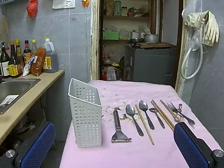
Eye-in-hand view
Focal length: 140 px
What's the length of the vector from the counter at <0, 129> to the sink at <7, 92>? Answer in inches.
Straight line: 22.1 inches.
Let's figure out how wide the white perforated utensil holder at <86, 116> is. Answer in inches.
2.9 inches wide.
the peeler at <117, 126> or the sink at <7, 92> nearer to camera
The peeler is nearer.
